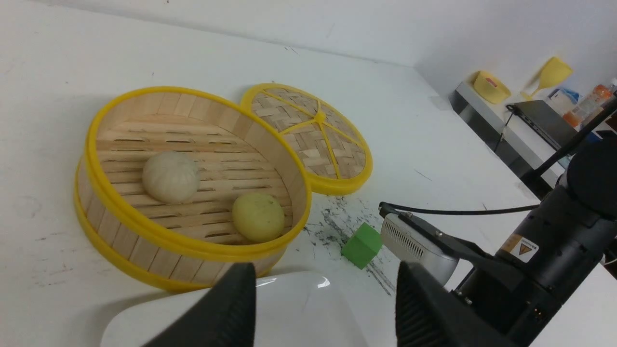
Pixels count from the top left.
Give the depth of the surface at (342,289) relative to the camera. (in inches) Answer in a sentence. The estimated depth of the surface at (342,289) from the camera is 19.2 inches.
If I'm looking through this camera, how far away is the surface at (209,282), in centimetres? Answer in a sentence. In this image, the depth of the surface at (209,282) is roughly 39.1 centimetres.
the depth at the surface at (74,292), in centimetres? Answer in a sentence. Measured from the camera, the surface at (74,292) is 34.4 centimetres away.
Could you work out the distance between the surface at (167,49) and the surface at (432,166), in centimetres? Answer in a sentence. Measured point to point, the surface at (167,49) and the surface at (432,166) are 49.8 centimetres apart.
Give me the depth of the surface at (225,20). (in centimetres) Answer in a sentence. The surface at (225,20) is at a depth of 75.7 centimetres.
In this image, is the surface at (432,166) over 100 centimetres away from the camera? No
